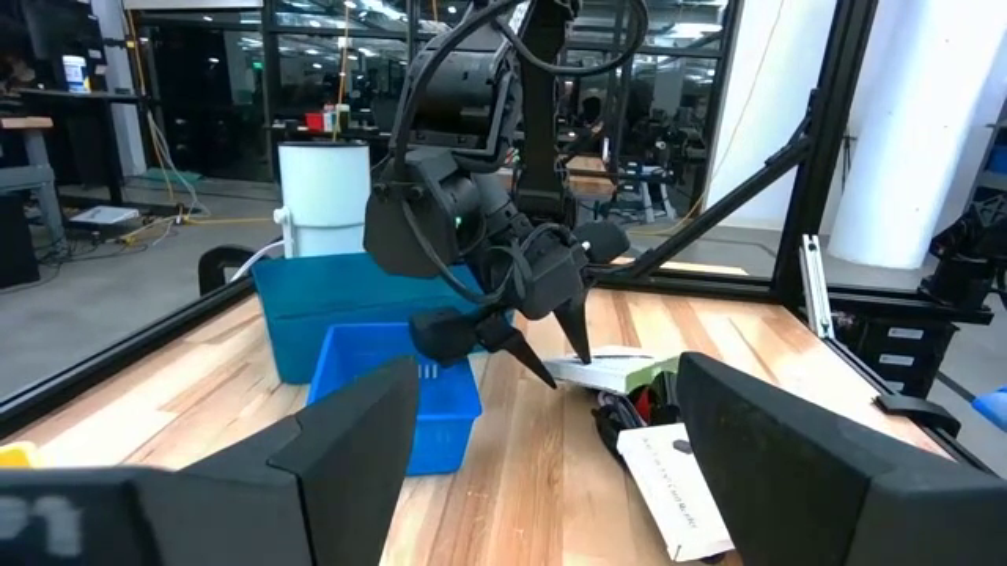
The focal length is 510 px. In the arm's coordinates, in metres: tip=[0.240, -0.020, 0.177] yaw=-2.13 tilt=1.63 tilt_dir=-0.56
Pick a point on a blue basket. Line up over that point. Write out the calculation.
Blue basket: pixel (362, 346)
Where the gripper would land: below the image
Error right in the image ≈ -0.127 m
Error up in the image ≈ 0.320 m
Image right, in the arm's axes = (cos(yaw), sin(yaw)) = (cos(-2.13), sin(-2.13)) = (-0.531, -0.848)
Image up, in the arm's axes = (-sin(yaw), cos(yaw)) = (0.848, -0.531)
Move = error right × image right + error up × image up = -0.127 × (-0.531, -0.848) + 0.320 × (0.848, -0.531) = (0.339, -0.062) m
New position = tip + move = (0.240, -0.020) + (0.339, -0.062) = (0.579, -0.082) m
Distance to move = √(0.339² + (-0.062)²) = 0.345 m
Lined up already (within 0.02 m)? 0.345 ≥ 0.02, so no
